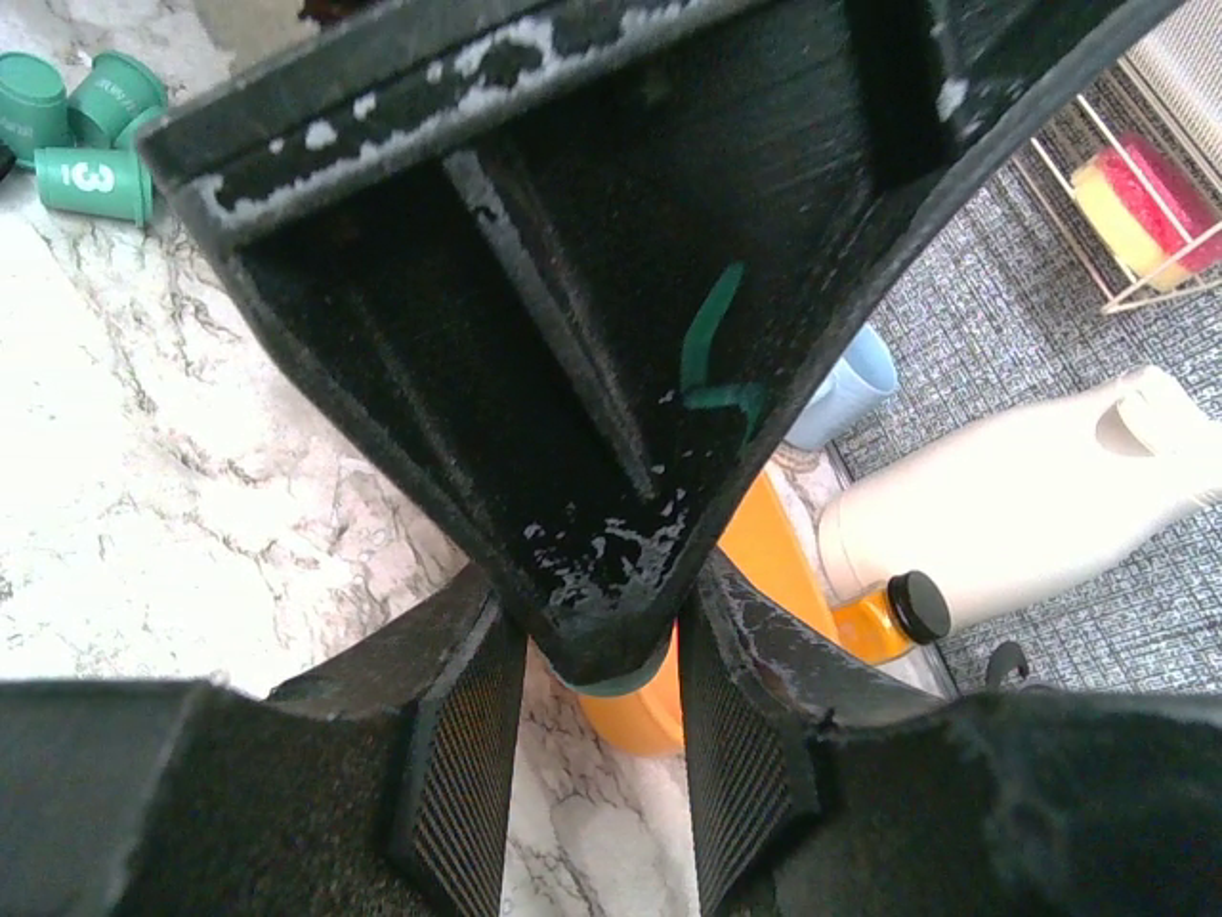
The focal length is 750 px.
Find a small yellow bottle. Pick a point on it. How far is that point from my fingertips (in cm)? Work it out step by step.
Where the fingertips would meet: at (586, 553), depth ≈ 14.9 cm
Small yellow bottle: at (902, 616), depth ≈ 43.5 cm
Forward = object depth - fingertip depth = 43.5 - 14.9 = 28.6 cm
Right of the fingertips ≈ 17.3 cm
Down from the fingertips ≈ 7.1 cm
Straight-line distance = sqrt(forward^2 + right^2 + down^2) = sqrt(28.6^2 + 17.3^2 + 7.1^2) = 34.2 cm
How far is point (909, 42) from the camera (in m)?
0.062
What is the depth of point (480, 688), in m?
0.096
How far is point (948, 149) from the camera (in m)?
0.064
